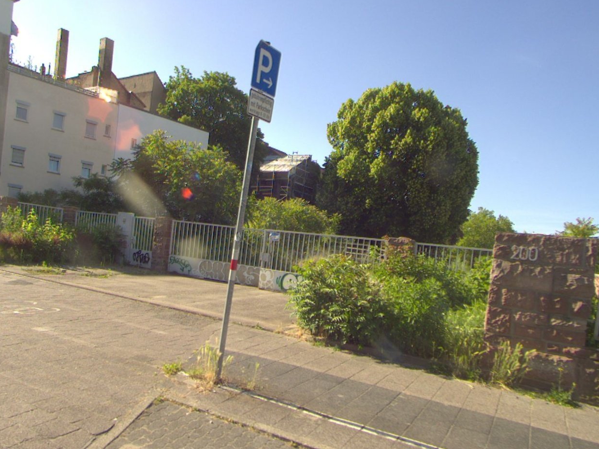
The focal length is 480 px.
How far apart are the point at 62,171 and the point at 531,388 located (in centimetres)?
4288

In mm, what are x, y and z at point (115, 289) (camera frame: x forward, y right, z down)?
(9856, -3970, 1348)

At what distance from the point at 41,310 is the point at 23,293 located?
160 cm

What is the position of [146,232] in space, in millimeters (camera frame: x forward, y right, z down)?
(15153, -5018, 254)

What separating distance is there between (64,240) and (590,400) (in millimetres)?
13256

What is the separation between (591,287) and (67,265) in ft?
41.3

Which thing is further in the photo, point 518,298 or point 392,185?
point 392,185

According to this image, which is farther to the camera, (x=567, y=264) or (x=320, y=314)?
(x=320, y=314)

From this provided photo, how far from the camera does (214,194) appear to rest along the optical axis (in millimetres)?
19691

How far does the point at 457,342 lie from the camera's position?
6869 millimetres

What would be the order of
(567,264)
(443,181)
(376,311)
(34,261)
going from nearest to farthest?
(567,264) < (376,311) < (34,261) < (443,181)

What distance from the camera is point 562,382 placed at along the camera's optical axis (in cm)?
578

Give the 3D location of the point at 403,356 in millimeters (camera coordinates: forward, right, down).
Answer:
(6536, 1385, 1725)

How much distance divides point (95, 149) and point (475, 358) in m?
43.4

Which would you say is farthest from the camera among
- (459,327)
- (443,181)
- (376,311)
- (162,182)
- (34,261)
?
(443,181)

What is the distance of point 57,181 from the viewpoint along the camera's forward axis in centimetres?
4058

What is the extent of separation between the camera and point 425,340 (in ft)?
21.4

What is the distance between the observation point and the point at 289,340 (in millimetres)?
7038

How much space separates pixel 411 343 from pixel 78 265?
425 inches

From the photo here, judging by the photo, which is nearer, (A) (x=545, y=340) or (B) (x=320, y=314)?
(A) (x=545, y=340)

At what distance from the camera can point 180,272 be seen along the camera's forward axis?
14.4 metres

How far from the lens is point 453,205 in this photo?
4786cm

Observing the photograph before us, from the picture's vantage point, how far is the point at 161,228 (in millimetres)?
14519
